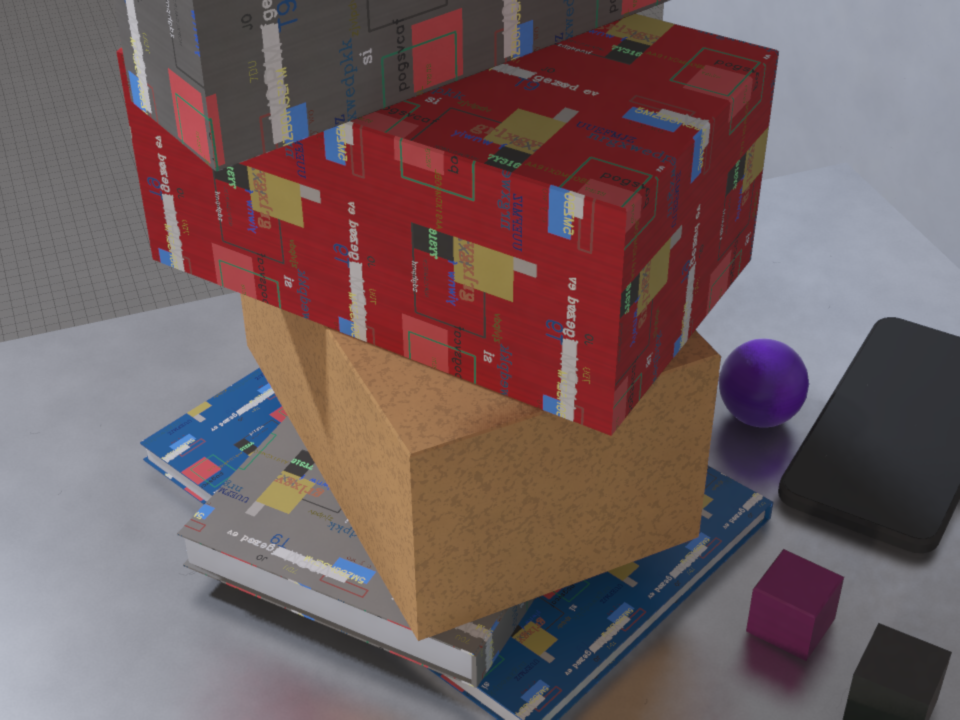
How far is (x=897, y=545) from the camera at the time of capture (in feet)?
2.01

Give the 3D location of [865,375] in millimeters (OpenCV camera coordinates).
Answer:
(178, 7, 689)

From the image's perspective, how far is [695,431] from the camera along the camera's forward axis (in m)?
0.54

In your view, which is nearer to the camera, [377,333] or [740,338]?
[377,333]

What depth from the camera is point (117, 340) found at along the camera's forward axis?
2.378 ft

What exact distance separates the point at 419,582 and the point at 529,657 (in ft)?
0.21

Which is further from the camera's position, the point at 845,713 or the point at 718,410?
the point at 718,410

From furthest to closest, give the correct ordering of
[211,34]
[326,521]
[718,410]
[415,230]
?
[718,410] > [326,521] > [415,230] > [211,34]

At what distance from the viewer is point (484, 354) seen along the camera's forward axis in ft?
1.63

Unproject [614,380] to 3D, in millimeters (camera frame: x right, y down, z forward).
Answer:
(43, 7, 472)

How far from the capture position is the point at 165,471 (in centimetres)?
65.1

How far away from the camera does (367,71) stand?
465 mm

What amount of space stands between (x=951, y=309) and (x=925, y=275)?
0.03 meters

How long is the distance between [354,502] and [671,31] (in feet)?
0.69

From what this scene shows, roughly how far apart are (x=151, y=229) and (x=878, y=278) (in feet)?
1.27

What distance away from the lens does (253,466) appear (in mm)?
612

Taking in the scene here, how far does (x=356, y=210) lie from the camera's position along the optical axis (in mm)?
491
